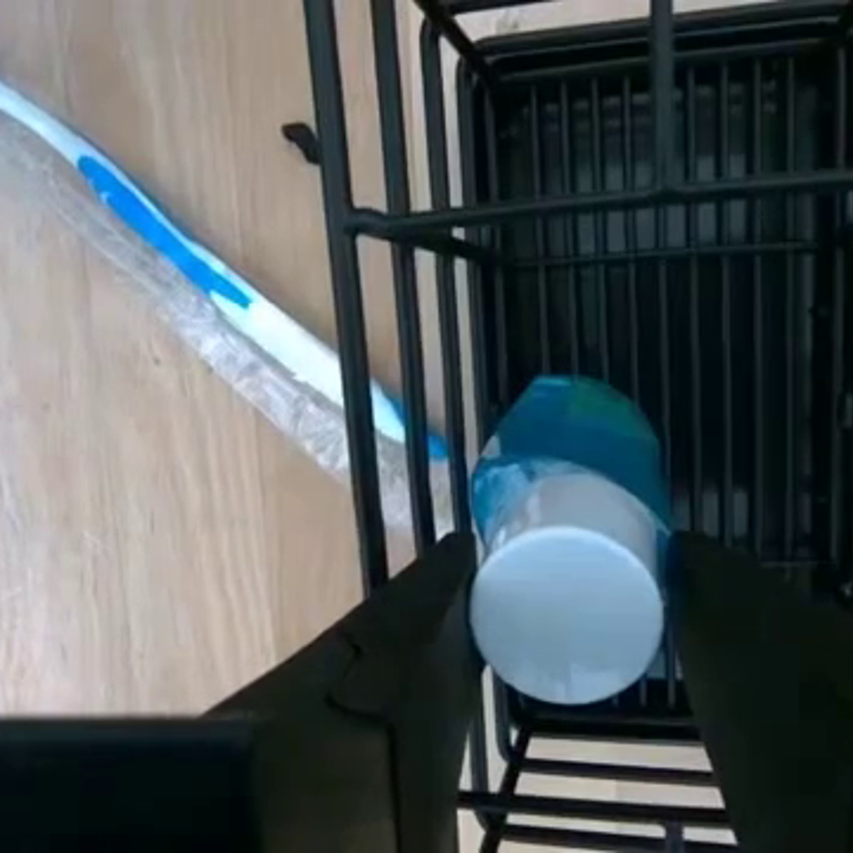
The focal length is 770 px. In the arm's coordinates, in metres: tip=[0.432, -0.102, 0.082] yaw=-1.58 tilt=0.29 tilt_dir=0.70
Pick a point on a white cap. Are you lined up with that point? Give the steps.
White cap: pixel (567, 600)
Where the gripper would land: (573, 560)
Offset right in the image ≈ 0.001 m
Offset up in the image ≈ 0.001 m
Image right, in the arm's axes = (cos(yaw), sin(yaw)) = (cos(-1.58), sin(-1.58)) = (-0.009, -1.000)
Image up, in the arm's axes = (-sin(yaw), cos(yaw)) = (1.000, -0.009)
Move = offset right * image right + offset up * image up = 0.001 * (-0.009, -1.000) + 0.001 * (1.000, -0.009) = (0.001, -0.001) m
Goal = tip + move = (0.432, -0.102) + (0.001, -0.001) = (0.433, -0.103) m
Distance to move = sqrt(0.001^2 + (-0.001)^2) = 0.001 m
Lined up (within 0.02 m)? 0.001 < 0.02, so yes
